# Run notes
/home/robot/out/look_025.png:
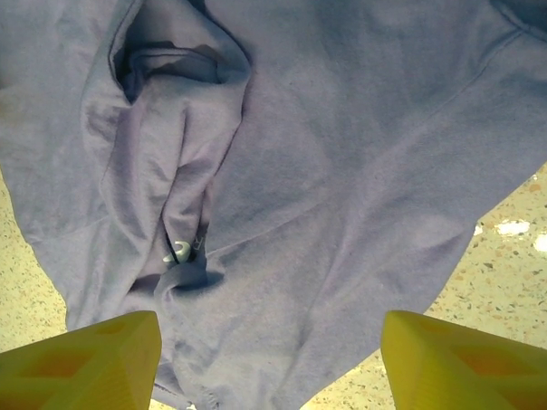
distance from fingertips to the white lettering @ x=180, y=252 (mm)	138
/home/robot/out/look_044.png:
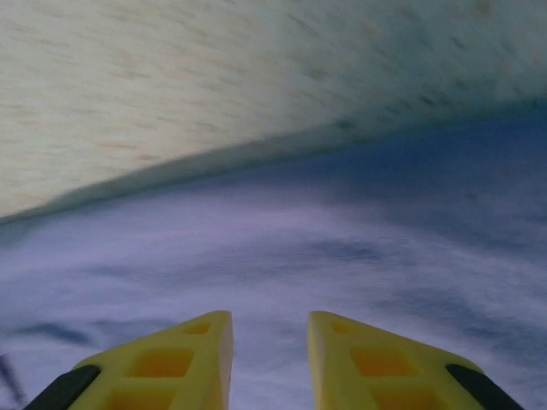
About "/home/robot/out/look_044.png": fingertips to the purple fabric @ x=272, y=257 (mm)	42
